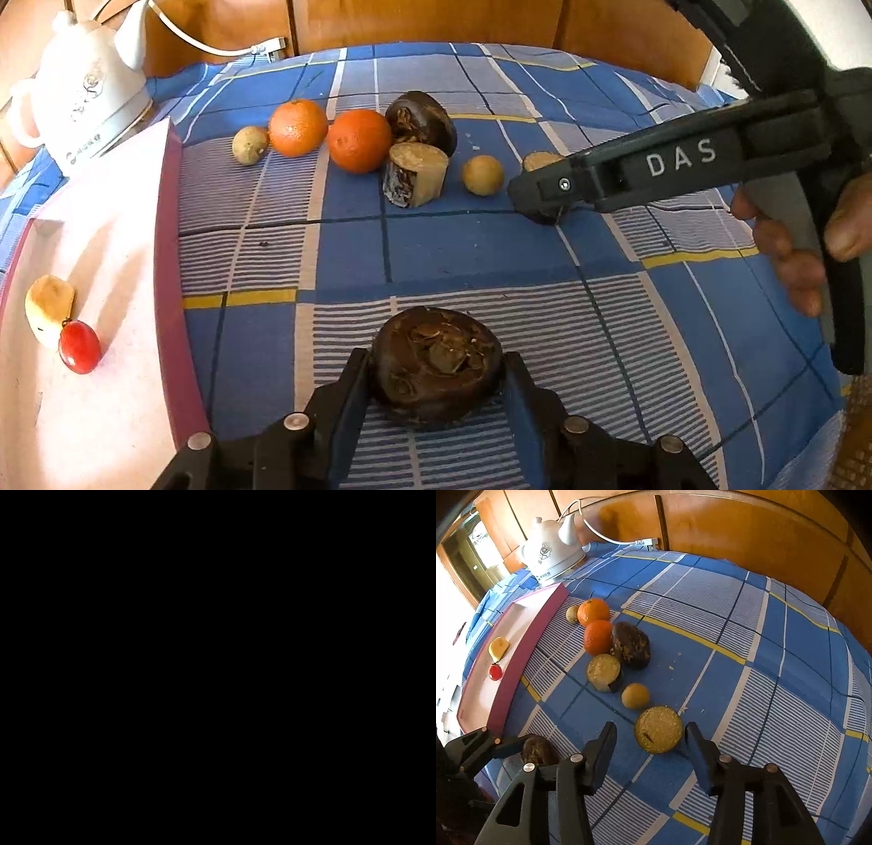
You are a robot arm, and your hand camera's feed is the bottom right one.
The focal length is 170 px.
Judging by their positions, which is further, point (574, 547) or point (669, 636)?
point (574, 547)

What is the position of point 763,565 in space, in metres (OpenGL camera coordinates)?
(0.225, 0.228, -0.216)

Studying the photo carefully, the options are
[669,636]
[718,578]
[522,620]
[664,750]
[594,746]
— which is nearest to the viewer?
[594,746]

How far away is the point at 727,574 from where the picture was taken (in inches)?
8.61

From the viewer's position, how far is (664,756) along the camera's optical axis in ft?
0.418

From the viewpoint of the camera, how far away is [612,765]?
0.423 feet

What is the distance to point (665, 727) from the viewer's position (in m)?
0.113

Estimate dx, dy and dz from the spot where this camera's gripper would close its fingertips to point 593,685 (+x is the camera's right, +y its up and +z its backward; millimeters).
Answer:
(-55, 32, -22)

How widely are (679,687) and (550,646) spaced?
18.3 centimetres

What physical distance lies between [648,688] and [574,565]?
0.376 m

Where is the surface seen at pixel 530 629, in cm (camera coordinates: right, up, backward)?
(-17.2, 7.2, -18.7)

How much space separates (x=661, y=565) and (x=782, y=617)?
8.75 inches

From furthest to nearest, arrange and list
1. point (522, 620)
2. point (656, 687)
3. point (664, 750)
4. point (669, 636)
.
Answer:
point (522, 620), point (669, 636), point (656, 687), point (664, 750)

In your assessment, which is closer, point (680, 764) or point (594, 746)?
point (594, 746)

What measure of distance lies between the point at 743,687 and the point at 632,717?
0.353ft

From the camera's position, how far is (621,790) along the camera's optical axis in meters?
0.118

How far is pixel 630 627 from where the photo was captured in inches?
5.61

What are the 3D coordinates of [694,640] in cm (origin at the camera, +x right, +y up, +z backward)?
(4.7, 4.4, -17.3)

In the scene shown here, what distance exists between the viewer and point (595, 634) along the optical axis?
6.07 inches

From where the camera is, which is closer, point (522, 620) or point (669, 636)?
point (669, 636)

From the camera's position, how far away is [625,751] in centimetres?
13.3

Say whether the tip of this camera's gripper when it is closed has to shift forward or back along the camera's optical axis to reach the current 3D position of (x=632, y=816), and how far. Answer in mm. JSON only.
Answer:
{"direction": "back", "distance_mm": 24}

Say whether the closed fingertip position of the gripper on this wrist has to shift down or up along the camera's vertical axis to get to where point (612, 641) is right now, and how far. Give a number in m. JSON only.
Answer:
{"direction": "up", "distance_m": 0.070}

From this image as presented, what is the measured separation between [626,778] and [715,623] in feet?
0.611

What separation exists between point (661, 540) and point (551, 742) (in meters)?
0.441

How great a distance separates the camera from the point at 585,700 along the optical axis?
16.0 cm

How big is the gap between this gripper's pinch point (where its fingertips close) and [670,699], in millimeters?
33
